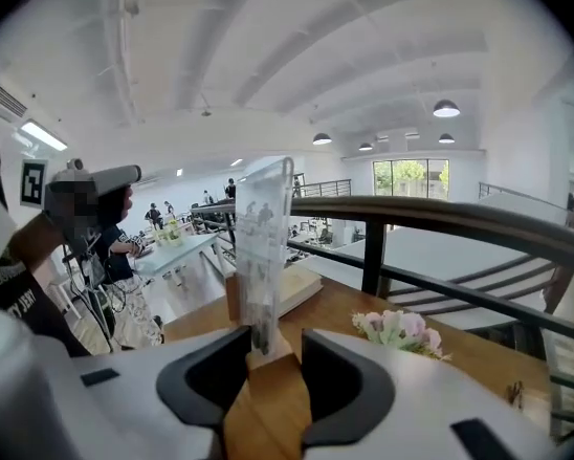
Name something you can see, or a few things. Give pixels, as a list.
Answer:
- clear sheet (262, 237)

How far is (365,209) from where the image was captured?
44.2 cm

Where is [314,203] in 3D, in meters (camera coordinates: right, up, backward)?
(0.103, 0.098, -0.589)

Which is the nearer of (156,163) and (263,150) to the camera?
(156,163)

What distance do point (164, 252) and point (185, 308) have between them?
33.34 inches

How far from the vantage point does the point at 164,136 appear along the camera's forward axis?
296.9 centimetres

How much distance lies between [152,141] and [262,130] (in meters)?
2.980

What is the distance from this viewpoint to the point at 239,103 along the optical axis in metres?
3.726

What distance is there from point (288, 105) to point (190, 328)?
5522 mm

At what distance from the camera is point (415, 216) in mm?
338

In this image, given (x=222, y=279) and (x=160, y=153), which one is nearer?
(x=222, y=279)

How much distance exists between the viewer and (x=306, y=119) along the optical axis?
16.737 ft

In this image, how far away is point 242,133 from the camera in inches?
161.00

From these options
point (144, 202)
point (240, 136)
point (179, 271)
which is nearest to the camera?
point (179, 271)

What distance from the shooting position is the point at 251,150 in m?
4.377

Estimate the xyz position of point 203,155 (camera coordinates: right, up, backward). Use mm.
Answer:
(-2117, 1970, -3667)

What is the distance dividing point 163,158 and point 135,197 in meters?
4.348

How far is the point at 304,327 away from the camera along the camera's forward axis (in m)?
0.363
